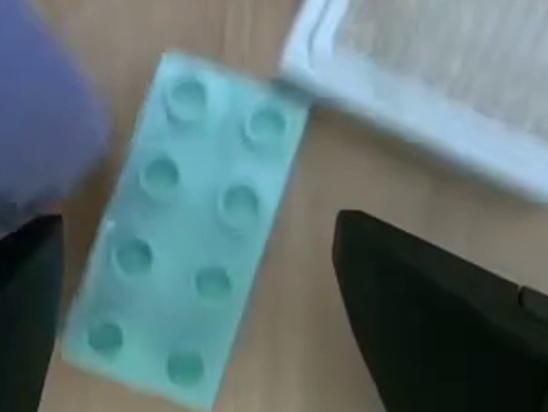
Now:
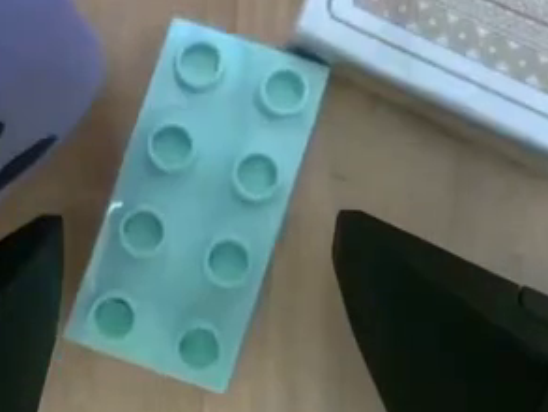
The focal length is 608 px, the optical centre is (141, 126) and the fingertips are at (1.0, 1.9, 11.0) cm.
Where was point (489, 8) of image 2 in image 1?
[458, 48]
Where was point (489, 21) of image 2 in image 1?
[458, 60]
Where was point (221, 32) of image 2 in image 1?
[208, 69]
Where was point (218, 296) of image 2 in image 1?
[204, 318]
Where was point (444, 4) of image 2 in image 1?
[417, 45]
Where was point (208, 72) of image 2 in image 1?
[196, 107]
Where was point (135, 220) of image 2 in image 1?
[126, 248]
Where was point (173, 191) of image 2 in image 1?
[161, 220]
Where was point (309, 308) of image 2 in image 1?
[290, 328]
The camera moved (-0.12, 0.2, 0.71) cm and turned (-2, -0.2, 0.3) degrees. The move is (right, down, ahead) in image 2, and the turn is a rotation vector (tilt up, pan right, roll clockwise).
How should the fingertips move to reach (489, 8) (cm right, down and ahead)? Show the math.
Same point in image 1: (458, 48)
Lens distortion: small
With the camera's turn undone = (458, 48) rotated by (2, 0.2, -0.3) degrees = (462, 24)
Parallax in x = 462 - 489 = -27 px
Pixels from centre = 462 - 141 = 321 px
Depth = (focal length × move right - pixels from centre × move ahead) / parallax = (608 × (-0.12) - 321 × 0.71) / (-27) = (-72.96 - 227.91) / (-27) = -300.87 / (-27) = 11.1 cm
Right of the camera = (x - centre x) × depth / focal length = (489 - 141) × 11.1 / 608 = 6.4 cm
Down from the camera = (y - centre y) × depth / focal length = (8 - 126) × 11.1 / 608 = -2.2 cm
Offset = (right, down, depth) - fingertips = (6.4, -2.2, 11.1) - (1.0, 1.9, 11.0) = (5.4, -4.1, 0.1) cm
Is that point where the fingertips would close? no
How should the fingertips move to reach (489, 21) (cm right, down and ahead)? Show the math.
Same point in image 1: (458, 60)
Lens distortion: small
With the camera's turn undone = (458, 60) rotated by (2, 0.2, -0.3) degrees = (462, 37)
Parallax in x = 462 - 489 = -27 px
Pixels from centre = 462 - 141 = 321 px
Depth = (focal length × move right - pixels from centre × move ahead) / parallax = (608 × (-0.12) - 321 × 0.71) / (-27) = (-72.96 - 227.91) / (-27) = -300.87 / (-27) = 11.1 cm
Right of the camera = (x - centre x) × depth / focal length = (489 - 141) × 11.1 / 608 = 6.4 cm
Down from the camera = (y - centre y) × depth / focal length = (21 - 126) × 11.1 / 608 = -1.9 cm
Offset = (right, down, depth) - fingertips = (6.4, -1.9, 11.1) - (1.0, 1.9, 11.0) = (5.4, -3.8, 0.1) cm
Is that point where the fingertips would close? no
